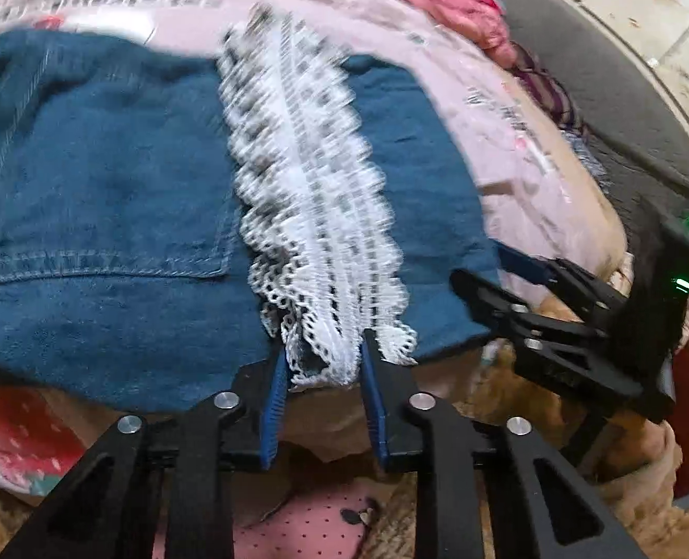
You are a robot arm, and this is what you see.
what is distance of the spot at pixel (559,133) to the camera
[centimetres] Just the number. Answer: 89.1
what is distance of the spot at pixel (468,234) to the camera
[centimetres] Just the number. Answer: 19.0
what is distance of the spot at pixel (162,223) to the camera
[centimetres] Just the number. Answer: 9.7
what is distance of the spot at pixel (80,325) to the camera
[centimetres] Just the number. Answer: 6.6
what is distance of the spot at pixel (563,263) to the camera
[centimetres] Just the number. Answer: 20.7
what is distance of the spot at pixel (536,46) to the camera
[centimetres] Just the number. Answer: 108.1
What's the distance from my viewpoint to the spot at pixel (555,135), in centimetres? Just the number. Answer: 74.9
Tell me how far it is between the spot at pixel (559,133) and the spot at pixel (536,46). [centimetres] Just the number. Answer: 69.5
